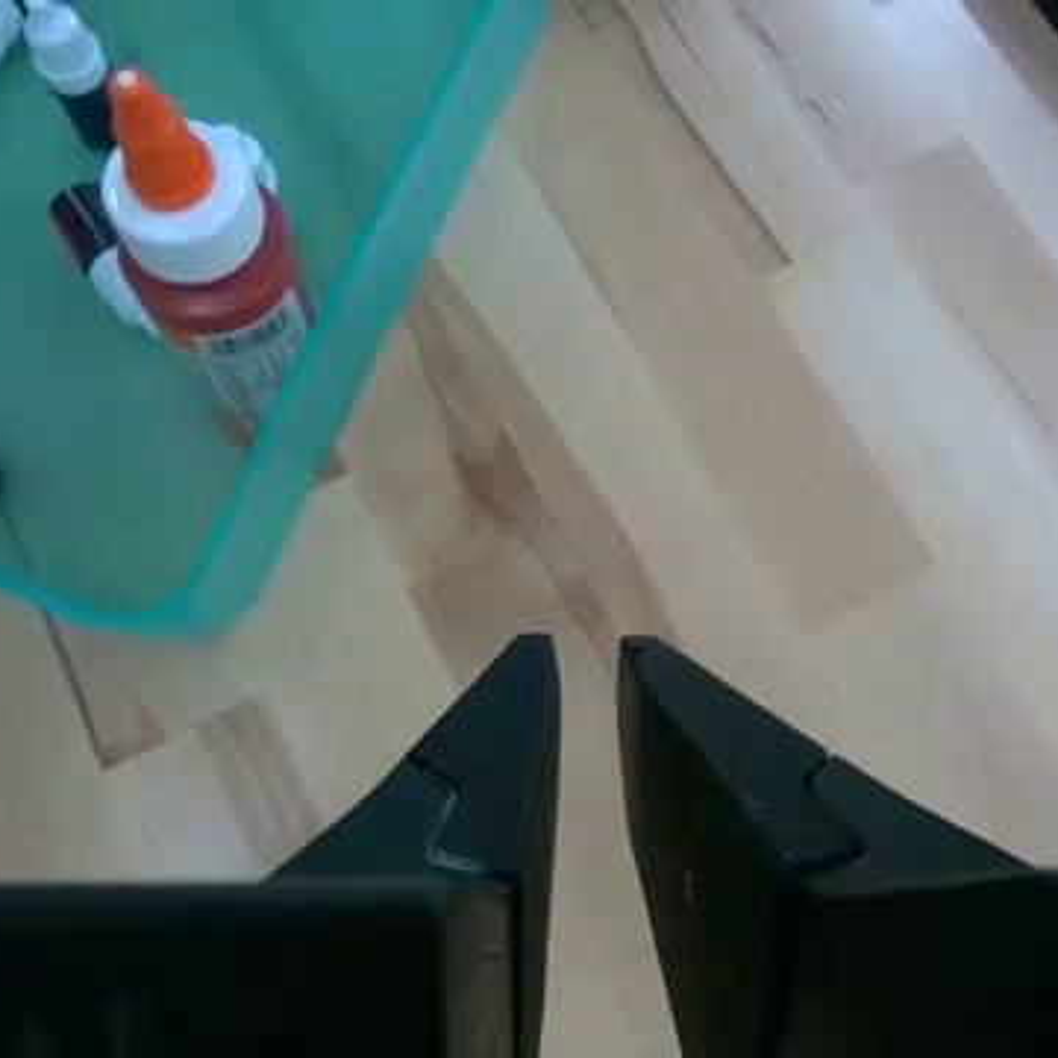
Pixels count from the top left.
The straight-line distance between the larger red bottle near (207, 263) and the orange cap near (168, 157) is 2 centimetres.
